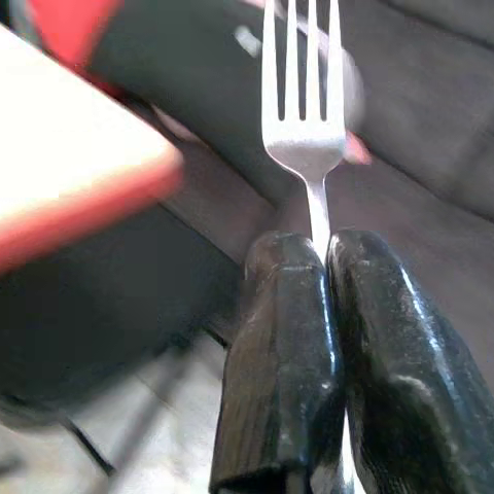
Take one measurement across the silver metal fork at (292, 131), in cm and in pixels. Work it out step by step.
Real size ≈ 2.4 cm
Edges: (262, 131), (345, 131)
Size in pixels = 345 − 262 = 83 px
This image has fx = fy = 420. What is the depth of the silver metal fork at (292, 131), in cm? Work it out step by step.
Distance from the camera = focal length × real size ÷ size in pixels = 420 × 2.4 ÷ 83 = 12.1 cm
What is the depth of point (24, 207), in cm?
21.5
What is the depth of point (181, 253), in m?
0.826
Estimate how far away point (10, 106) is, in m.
0.282
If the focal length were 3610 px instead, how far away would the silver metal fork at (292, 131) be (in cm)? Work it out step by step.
Distance from the camera = focal length × real size ÷ size in pixels = 3610 × 2.4 ÷ 83 = 104.4 cm
